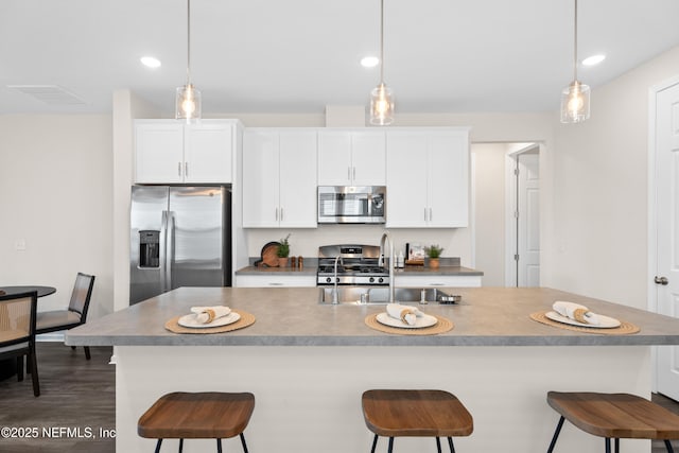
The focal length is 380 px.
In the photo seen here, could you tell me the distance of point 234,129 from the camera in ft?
12.5

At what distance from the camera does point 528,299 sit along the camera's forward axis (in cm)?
213

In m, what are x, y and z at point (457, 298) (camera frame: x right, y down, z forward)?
(0.64, 0.39, 2.04)

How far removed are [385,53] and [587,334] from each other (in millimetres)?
2388

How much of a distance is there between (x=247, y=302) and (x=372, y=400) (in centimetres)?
92

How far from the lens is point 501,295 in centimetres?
226

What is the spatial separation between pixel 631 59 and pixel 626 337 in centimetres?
271

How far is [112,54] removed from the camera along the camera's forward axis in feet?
9.70

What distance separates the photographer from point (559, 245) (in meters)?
4.25

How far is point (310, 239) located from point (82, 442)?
2.71m

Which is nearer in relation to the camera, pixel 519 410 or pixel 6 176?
pixel 519 410

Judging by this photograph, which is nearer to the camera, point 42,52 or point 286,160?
point 42,52

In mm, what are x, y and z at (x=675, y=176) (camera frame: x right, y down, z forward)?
(2541, -377, 2855)

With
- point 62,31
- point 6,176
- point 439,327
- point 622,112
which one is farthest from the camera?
point 6,176

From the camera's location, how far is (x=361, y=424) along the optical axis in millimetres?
1712

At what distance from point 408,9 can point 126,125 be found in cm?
292

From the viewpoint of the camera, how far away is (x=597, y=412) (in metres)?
1.39

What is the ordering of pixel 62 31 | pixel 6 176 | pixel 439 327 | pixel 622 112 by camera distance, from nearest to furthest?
1. pixel 439 327
2. pixel 62 31
3. pixel 622 112
4. pixel 6 176

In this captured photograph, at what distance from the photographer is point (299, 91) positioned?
12.2ft

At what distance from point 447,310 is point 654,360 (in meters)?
2.41

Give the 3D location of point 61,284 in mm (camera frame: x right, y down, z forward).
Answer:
(-3335, 699, 4520)

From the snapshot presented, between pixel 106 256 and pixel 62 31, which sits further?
pixel 106 256

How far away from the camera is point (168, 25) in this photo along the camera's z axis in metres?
2.54
